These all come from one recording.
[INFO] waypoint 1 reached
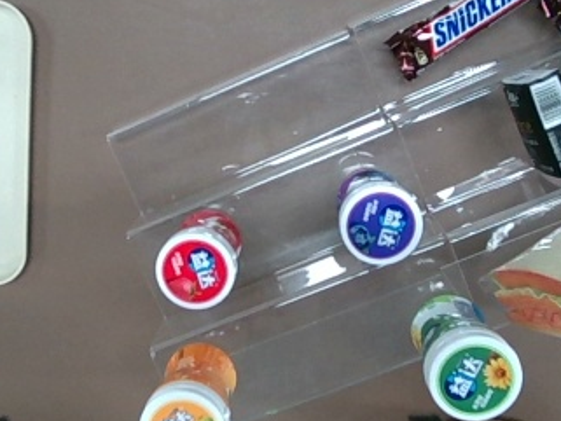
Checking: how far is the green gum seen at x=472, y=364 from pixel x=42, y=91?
43.8 centimetres
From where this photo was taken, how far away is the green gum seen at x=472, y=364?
40.2 centimetres
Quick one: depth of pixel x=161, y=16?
59.1 centimetres
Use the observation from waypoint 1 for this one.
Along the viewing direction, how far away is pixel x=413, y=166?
60.6 centimetres
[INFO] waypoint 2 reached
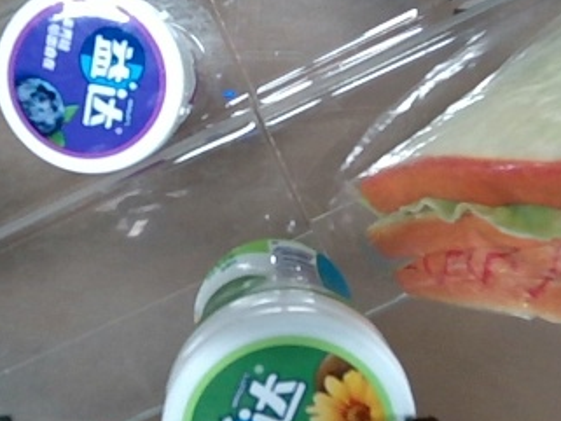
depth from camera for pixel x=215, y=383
14.3 centimetres
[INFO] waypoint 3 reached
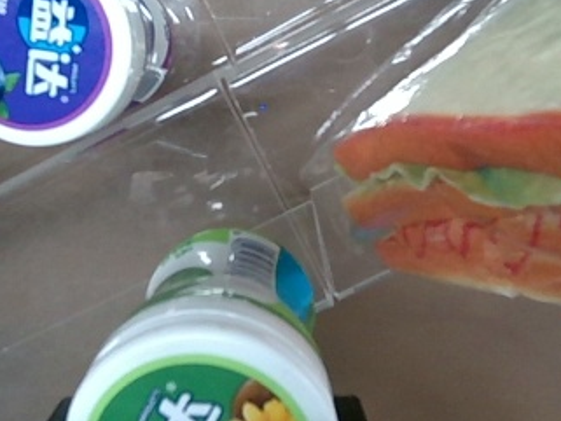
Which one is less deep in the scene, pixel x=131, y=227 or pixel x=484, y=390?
pixel x=131, y=227
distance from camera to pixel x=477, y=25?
16.9 centimetres
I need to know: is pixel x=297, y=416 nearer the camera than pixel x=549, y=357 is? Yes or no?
yes
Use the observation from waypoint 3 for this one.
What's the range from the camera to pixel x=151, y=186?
20.8 centimetres
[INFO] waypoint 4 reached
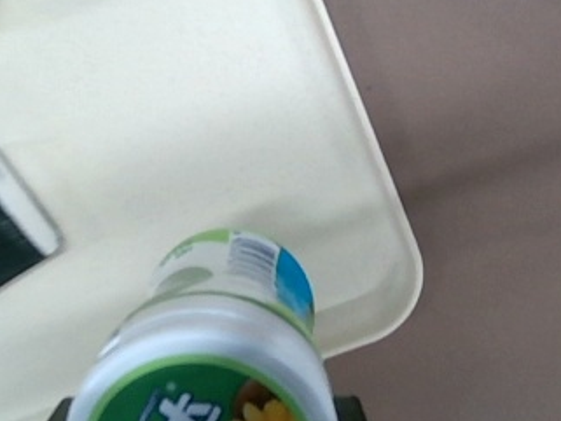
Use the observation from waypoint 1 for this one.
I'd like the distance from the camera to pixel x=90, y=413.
66.6 centimetres
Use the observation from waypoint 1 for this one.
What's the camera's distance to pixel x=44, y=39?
59.8 centimetres
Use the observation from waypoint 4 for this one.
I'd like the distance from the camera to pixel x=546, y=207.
30.5 centimetres
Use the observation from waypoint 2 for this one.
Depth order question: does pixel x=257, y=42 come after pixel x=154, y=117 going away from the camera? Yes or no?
yes
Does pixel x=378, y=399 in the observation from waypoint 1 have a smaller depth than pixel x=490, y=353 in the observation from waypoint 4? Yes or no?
no
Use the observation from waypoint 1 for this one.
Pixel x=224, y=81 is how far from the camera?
60.0 centimetres
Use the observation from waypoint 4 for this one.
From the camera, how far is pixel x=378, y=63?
29.0 centimetres
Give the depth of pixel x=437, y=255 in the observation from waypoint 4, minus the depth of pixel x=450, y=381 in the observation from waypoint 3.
-6.0 centimetres
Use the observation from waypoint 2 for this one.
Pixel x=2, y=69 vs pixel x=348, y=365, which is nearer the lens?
pixel x=348, y=365
